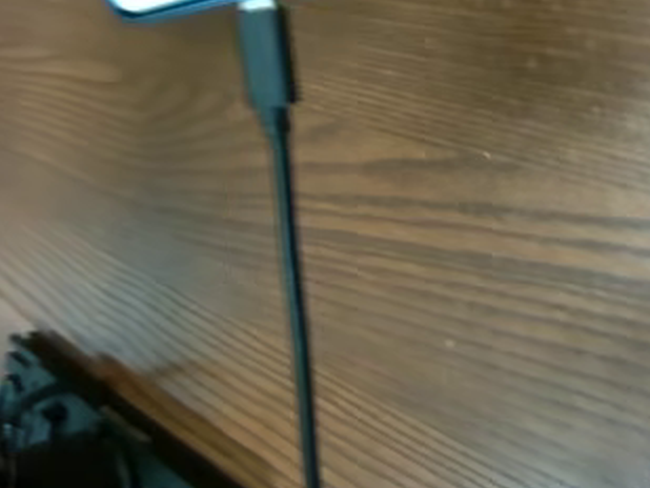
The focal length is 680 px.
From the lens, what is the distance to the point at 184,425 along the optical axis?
41.3cm

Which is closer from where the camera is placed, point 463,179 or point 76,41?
point 463,179

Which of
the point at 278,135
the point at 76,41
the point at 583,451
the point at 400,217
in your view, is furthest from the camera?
the point at 76,41

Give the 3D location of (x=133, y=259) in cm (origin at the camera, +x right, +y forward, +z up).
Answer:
(-12.1, 44.2, -0.9)

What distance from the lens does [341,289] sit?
33.7 centimetres

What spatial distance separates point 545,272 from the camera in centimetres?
27.2

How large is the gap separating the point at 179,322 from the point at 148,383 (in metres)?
0.05

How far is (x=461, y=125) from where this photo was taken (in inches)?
11.54

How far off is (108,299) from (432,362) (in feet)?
0.80

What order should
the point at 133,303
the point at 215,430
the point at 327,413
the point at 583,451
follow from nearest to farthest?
1. the point at 583,451
2. the point at 327,413
3. the point at 215,430
4. the point at 133,303

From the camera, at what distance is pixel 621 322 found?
25.4cm

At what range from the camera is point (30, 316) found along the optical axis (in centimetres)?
52.5

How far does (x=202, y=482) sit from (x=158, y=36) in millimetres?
264

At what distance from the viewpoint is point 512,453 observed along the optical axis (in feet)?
0.93

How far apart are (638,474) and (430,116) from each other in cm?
16.5

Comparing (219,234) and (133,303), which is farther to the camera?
(133,303)

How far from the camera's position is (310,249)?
348 mm

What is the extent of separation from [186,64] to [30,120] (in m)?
0.18

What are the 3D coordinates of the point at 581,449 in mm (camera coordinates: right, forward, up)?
(99, 265, -79)

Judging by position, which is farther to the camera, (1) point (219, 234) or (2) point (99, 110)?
(2) point (99, 110)

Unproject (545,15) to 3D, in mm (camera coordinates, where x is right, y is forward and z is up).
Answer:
(90, 267, 92)

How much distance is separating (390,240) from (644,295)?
114 millimetres

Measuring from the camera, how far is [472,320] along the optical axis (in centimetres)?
29.3
